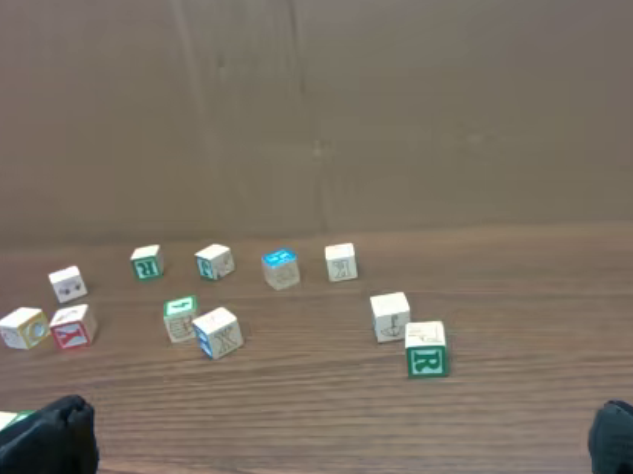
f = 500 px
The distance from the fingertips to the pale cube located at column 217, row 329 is 0.36 m.
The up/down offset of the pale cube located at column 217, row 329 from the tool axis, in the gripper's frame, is 0.17 m down.
